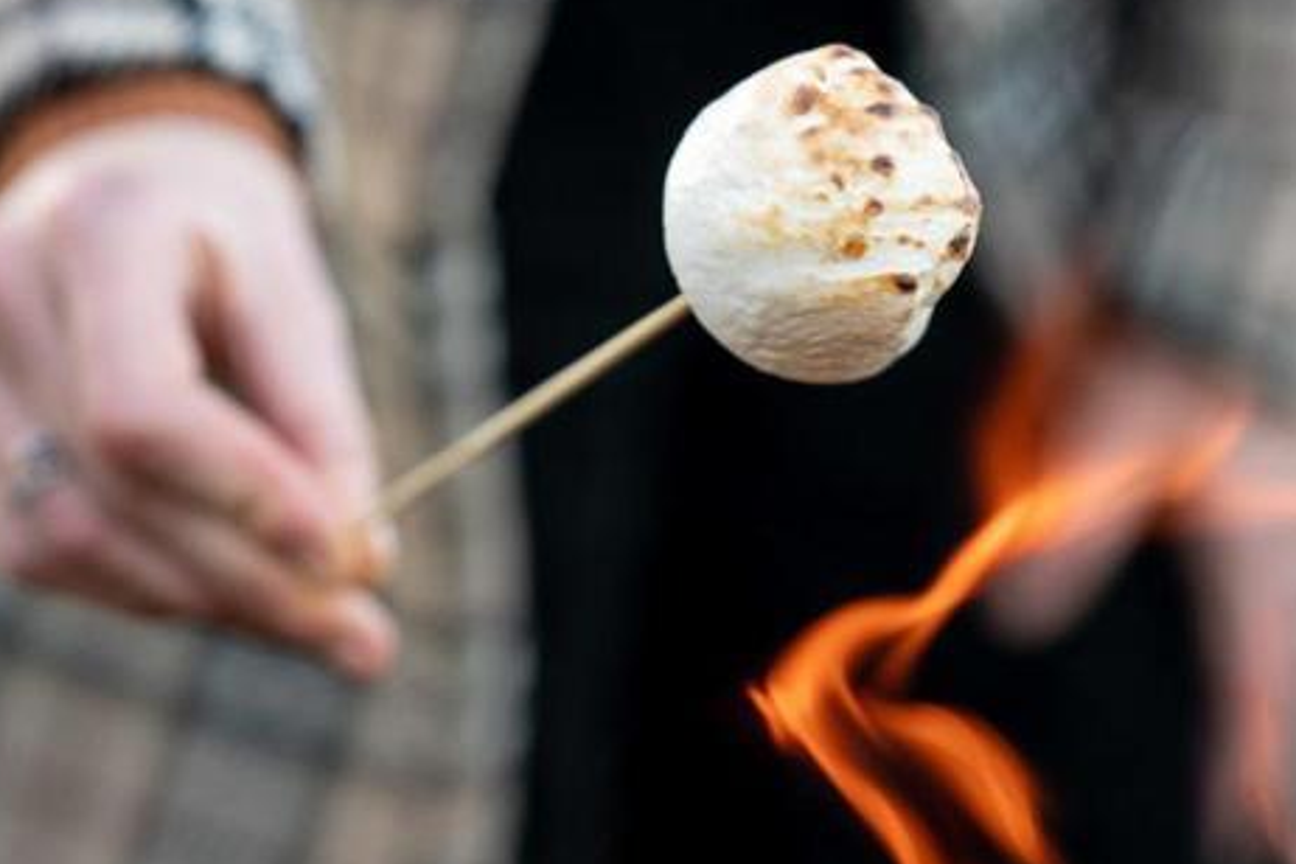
[request] What's the 3D distance the toasted marshmallow @ column 817, row 217 to the wooden skewer @ column 523, row 410? Give it in m.
[reply] 0.056 meters
[request] Can the hand, opened 0.07 meters, get around the toasted marshmallow @ column 817, row 217?
[reply] yes
[request] Judging by the image, how wide do you think the wooden skewer @ column 523, row 410 is? Give it in m.
[reply] 0.004 meters
